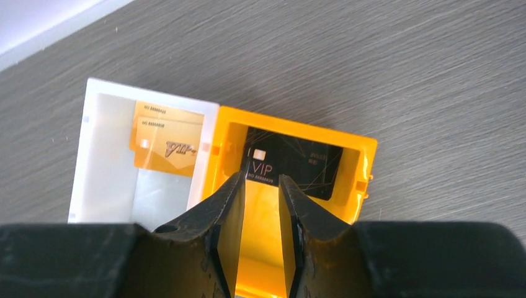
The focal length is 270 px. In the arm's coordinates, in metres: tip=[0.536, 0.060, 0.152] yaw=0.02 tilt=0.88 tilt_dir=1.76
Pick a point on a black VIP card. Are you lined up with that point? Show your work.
Black VIP card: at (291, 162)
Spot straight below the gripper: (284, 165)
Gap right in the image ≈ 0.006 m
Gap up in the image ≈ 0.003 m
Image right, in the arm's axes = (cos(yaw), sin(yaw)) = (cos(0.02), sin(0.02)) = (1.000, 0.020)
Image up, in the arm's axes = (-sin(yaw), cos(yaw)) = (-0.020, 1.000)
Move = gap right · image right + gap up · image up = 0.006 · (1.000, 0.020) + 0.003 · (-0.020, 1.000) = (0.006, 0.003) m
Target = tip + move = (0.536, 0.060) + (0.006, 0.003) = (0.542, 0.063) m
Length of the move = √(0.006² + 0.003²) = 0.007 m
Lined up (within 0.02 m)? 0.007 < 0.02, so yes
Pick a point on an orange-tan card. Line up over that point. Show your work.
Orange-tan card: at (167, 146)
Spot straight below the gripper: (284, 165)
Gap right in the image ≈ -0.119 m
Gap up in the image ≈ 0.017 m
Image right, in the arm's axes = (cos(yaw), sin(yaw)) = (cos(0.02), sin(0.02)) = (1.000, 0.020)
Image up, in the arm's axes = (-sin(yaw), cos(yaw)) = (-0.020, 1.000)
Move = gap right · image right + gap up · image up = -0.119 · (1.000, 0.020) + 0.017 · (-0.020, 1.000) = (-0.119, 0.015) m
Target = tip + move = (0.536, 0.060) + (-0.119, 0.015) = (0.417, 0.075) m
Length of the move = √((-0.119)² + 0.015²) = 0.120 m
Lined up before the move (within 0.02 m)? 0.120 ≥ 0.02, so no
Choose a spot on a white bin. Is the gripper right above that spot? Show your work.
White bin: at (99, 167)
Spot straight below the gripper: (284, 165)
Gap right in the image ≈ -0.170 m
Gap up in the image ≈ -0.003 m
Image right, in the arm's axes = (cos(yaw), sin(yaw)) = (cos(0.02), sin(0.02)) = (1.000, 0.020)
Image up, in the arm's axes = (-sin(yaw), cos(yaw)) = (-0.020, 1.000)
Move = gap right · image right + gap up · image up = -0.170 · (1.000, 0.020) + (-0.003) · (-0.020, 1.000) = (-0.170, -0.006) m
Target = tip + move = (0.536, 0.060) + (-0.170, -0.006) = (0.366, 0.054) m
Length of the move = √((-0.170)² + (-0.006)²) = 0.170 m
Lined up (within 0.02 m)? 0.170 ≥ 0.02, so no
